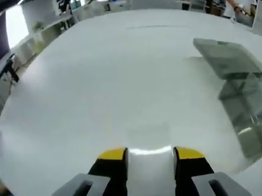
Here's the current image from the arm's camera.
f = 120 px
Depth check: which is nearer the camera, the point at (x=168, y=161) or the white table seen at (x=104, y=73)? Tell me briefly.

The point at (x=168, y=161) is the nearer one.

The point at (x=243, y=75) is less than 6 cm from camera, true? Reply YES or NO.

NO

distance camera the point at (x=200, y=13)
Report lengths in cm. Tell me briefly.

Approximately 70.5 cm.

